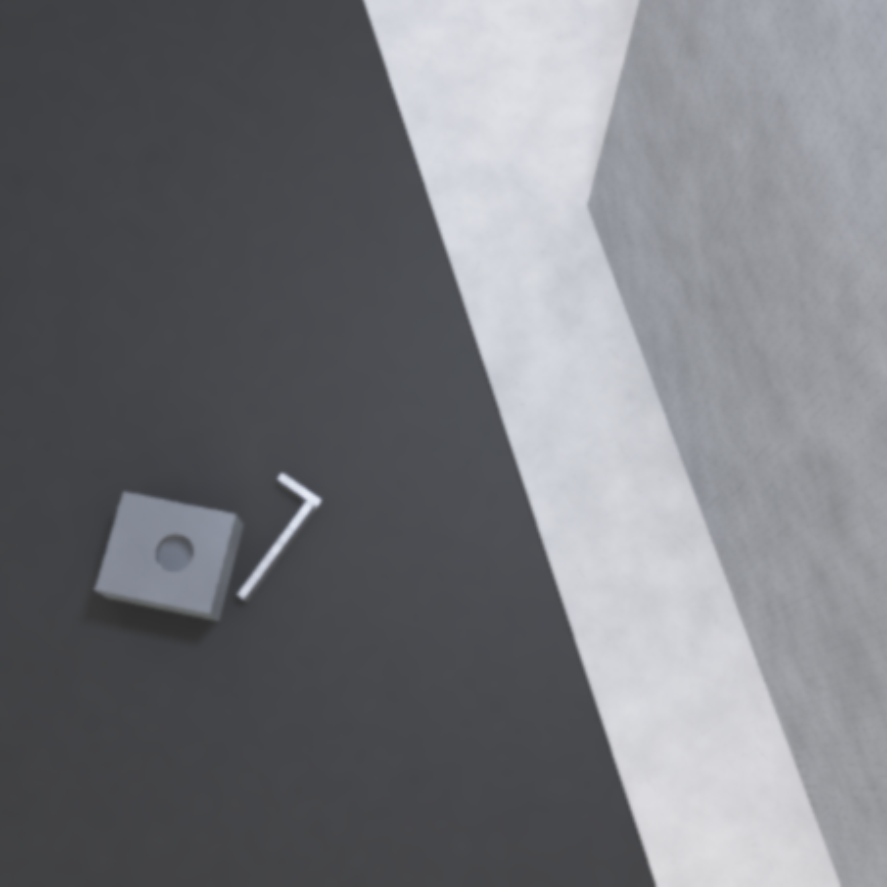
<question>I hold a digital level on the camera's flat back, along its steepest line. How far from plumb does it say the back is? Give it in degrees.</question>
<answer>74</answer>
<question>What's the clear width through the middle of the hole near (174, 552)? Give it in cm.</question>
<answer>2.0</answer>
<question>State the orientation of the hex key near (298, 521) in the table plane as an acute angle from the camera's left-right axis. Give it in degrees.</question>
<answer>55</answer>
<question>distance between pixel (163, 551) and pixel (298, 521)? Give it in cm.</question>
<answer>7.4</answer>
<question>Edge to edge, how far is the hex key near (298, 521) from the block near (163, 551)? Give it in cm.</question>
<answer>0.6</answer>
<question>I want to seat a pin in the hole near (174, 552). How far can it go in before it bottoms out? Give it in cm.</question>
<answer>0.8</answer>
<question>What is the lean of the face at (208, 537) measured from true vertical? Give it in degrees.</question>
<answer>90</answer>
